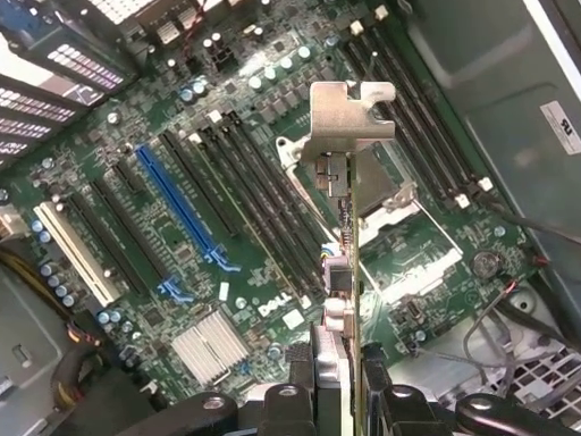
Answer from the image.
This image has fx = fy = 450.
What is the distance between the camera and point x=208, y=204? It's 328 mm away.
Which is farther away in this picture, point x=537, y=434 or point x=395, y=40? Probably point x=395, y=40.
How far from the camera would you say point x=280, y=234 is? The camera is 330 mm from point x=280, y=234.
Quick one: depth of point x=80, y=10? Point x=80, y=10 sits about 251 mm away.
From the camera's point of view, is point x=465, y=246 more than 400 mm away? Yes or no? No
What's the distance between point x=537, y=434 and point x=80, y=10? I get 282 mm.
